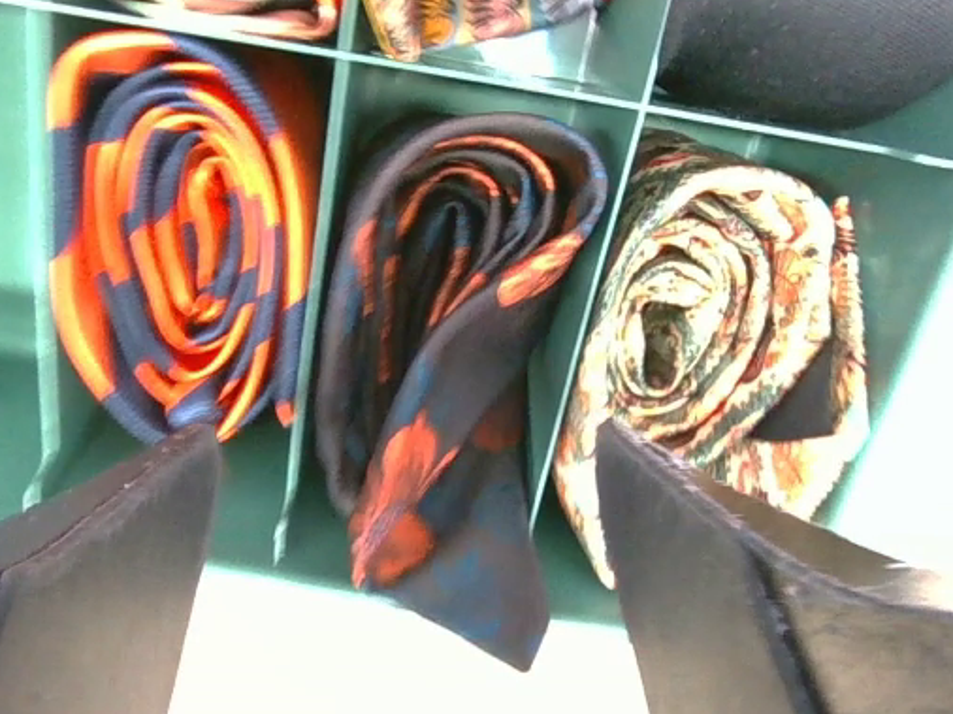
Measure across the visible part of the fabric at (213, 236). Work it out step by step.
Real span ≈ 5.7 cm
Edges: (55, 236), (309, 236)
Span in the image = 309 - 55 = 254 px
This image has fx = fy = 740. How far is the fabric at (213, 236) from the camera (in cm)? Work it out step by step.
Distance = focal length × real span / span in the image = 740 × 5.7 / 254 = 16.6 cm
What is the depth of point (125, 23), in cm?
14.2
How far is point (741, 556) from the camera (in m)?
0.088
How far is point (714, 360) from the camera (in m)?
0.184
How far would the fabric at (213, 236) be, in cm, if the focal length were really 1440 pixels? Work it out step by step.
Distance = focal length × real span / span in the image = 1440 × 5.7 / 254 = 32.3 cm
